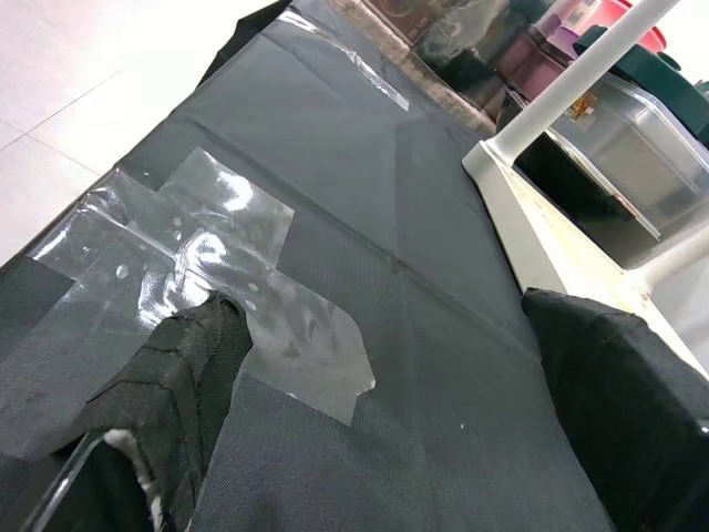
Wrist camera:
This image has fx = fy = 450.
d(point (510, 234), point (301, 500)) (centimetres): 36.5
camera-to-point (423, 205) distance (centimetres): 37.4
camera-to-point (461, 94) distance (centimetres): 113.0
farther from lens, point (386, 406) or point (269, 50): point (269, 50)
point (386, 406) to point (461, 94) dist (centimetres): 108.5
distance camera to point (510, 234) (centimetres): 44.9
point (301, 500) z distance from camera (centimetres): 14.4
point (136, 225) depth estimate (centimetres): 17.1
